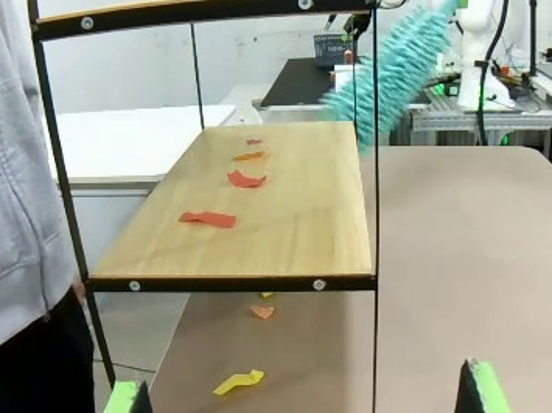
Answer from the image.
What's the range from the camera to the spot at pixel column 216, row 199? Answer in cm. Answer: about 50 cm
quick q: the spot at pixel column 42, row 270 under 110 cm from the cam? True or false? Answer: true
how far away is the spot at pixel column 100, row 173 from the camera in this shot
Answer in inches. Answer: about 44 in
